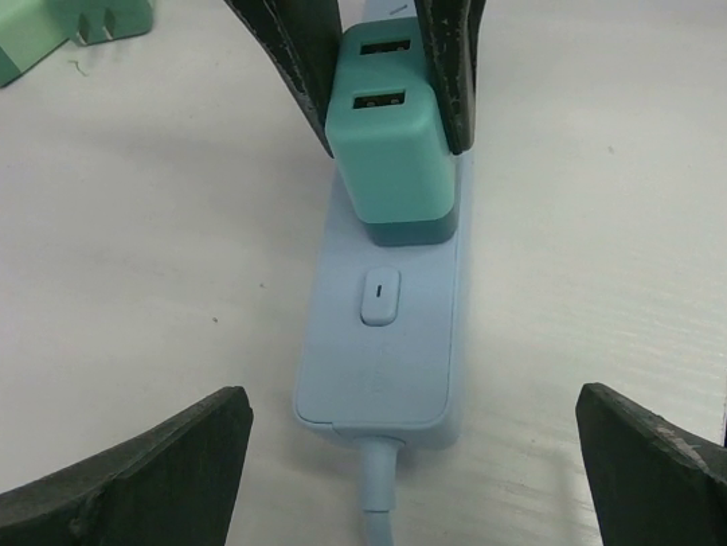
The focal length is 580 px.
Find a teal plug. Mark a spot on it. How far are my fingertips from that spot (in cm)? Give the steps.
Where the fingertips would meet: at (413, 397), depth ≈ 14.9 cm
Teal plug: at (394, 160), depth ≈ 13.6 cm
Forward = object depth − fingertip depth = 13.6 − 14.9 = -1.3 cm
Right of the fingertips ≈ -0.4 cm
Down from the fingertips ≈ -5.7 cm
Distance = √(forward² + right² + down²) = √((-1.3)² + (-0.4)² + (-5.7)²) = 5.9 cm
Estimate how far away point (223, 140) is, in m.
0.248
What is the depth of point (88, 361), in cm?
20.6
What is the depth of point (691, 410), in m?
0.177
